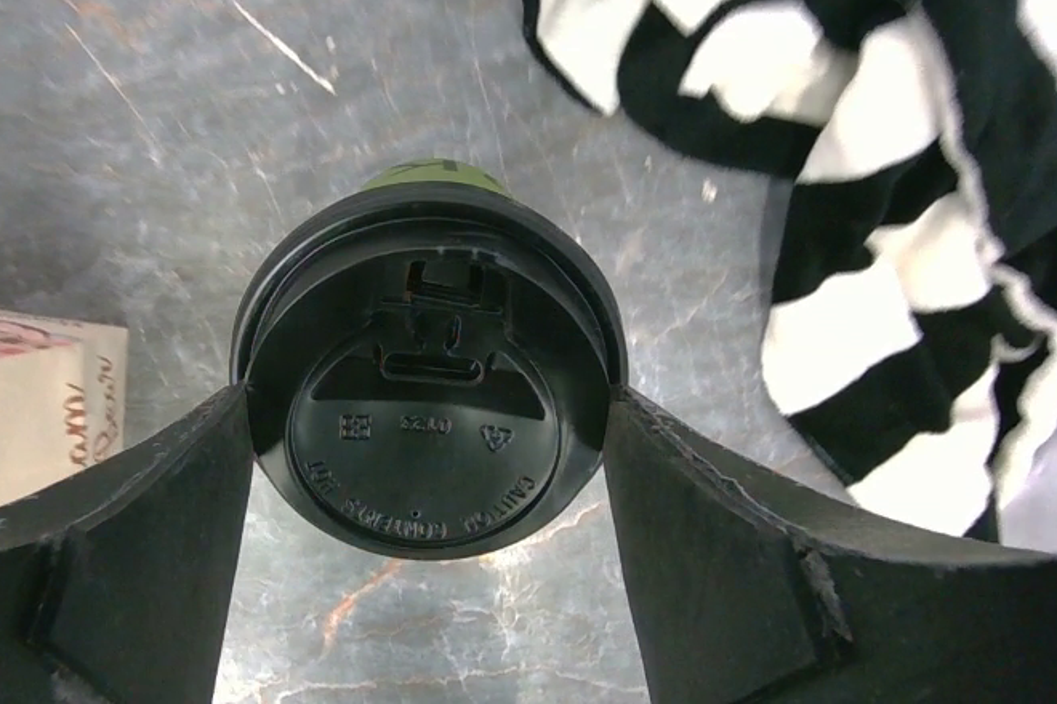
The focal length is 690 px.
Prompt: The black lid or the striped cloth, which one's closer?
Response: the black lid

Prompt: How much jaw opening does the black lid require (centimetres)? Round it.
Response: 8 cm

